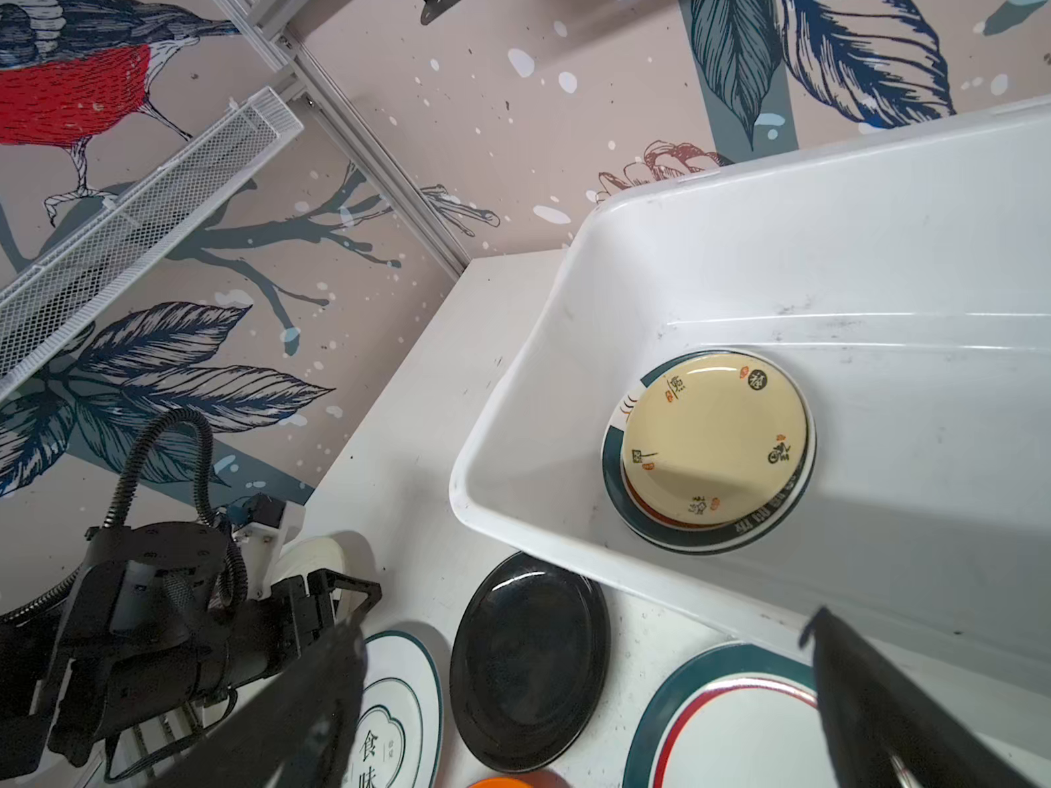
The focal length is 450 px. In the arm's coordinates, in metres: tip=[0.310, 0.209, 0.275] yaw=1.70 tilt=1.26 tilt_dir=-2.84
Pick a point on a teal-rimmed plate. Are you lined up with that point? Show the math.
Teal-rimmed plate: pixel (395, 753)
Spot straight below the gripper: (784, 754)
Error right in the image ≈ -0.312 m
Error up in the image ≈ 0.015 m
Image right, in the arm's axes = (cos(yaw), sin(yaw)) = (cos(1.70), sin(1.70)) = (-0.129, 0.992)
Image up, in the arm's axes = (-sin(yaw), cos(yaw)) = (-0.992, -0.129)
Move = error right × image right + error up × image up = -0.312 × (-0.129, 0.992) + 0.015 × (-0.992, -0.129) = (0.025, -0.311) m
Target = tip + move = (0.310, 0.209) + (0.025, -0.311) = (0.335, -0.102) m
Distance to move = √(0.025² + (-0.311)²) = 0.312 m
Lined up (within 0.02 m)? 0.312 ≥ 0.02, so no
